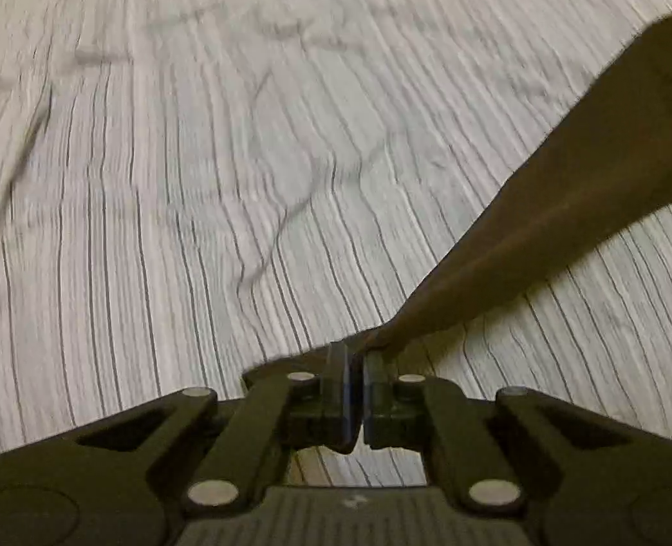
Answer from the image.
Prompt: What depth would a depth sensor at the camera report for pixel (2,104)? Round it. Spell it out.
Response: thirty-seven centimetres

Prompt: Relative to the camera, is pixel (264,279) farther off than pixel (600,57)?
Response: nope

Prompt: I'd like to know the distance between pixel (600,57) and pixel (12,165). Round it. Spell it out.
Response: fifty-six centimetres

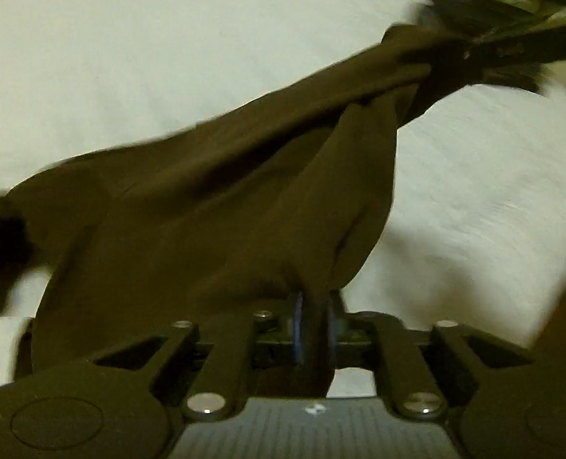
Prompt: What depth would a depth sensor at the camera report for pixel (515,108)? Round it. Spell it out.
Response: sixty-five centimetres

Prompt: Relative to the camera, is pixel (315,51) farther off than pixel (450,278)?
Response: yep

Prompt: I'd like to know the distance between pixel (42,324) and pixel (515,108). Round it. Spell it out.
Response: eighty-seven centimetres

